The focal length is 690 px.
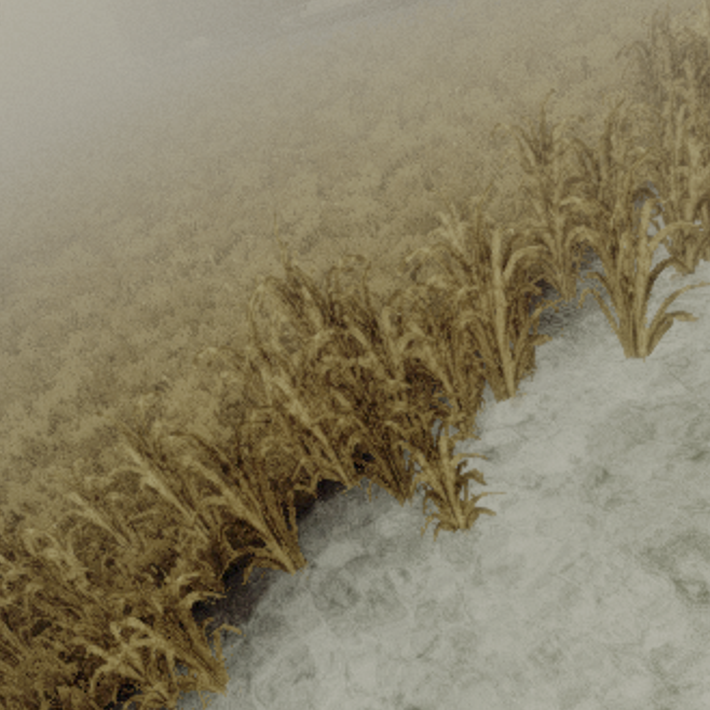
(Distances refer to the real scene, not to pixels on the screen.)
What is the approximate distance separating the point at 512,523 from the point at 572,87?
9.28 m

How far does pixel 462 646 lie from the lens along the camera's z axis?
181 inches

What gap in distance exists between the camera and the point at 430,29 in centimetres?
2126

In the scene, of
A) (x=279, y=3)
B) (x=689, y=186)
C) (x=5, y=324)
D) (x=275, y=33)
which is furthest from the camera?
(x=275, y=33)

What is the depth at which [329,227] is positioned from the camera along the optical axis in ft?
35.1

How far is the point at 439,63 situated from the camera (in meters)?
16.3

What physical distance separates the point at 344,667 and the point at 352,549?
42.4 inches

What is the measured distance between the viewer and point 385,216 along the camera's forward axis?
1043cm

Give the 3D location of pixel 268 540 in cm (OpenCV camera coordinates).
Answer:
(-67, 146, 525)

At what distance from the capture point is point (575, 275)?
687cm

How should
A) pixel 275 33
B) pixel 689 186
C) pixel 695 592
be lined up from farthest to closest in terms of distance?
pixel 275 33 > pixel 689 186 > pixel 695 592

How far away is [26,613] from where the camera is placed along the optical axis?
16.3ft

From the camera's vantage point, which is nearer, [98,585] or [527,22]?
[98,585]

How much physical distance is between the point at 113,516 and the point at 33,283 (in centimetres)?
1033

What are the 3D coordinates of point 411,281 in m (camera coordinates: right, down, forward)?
(0.68, -0.84, 8.45)

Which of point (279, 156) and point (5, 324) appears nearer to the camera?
point (5, 324)

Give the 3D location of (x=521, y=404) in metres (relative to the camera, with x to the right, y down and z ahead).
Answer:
(1.55, 0.49, 6.37)

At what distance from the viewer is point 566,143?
666 centimetres

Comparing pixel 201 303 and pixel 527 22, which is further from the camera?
pixel 527 22

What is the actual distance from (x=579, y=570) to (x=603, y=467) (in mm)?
1018

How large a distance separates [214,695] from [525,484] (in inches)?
115
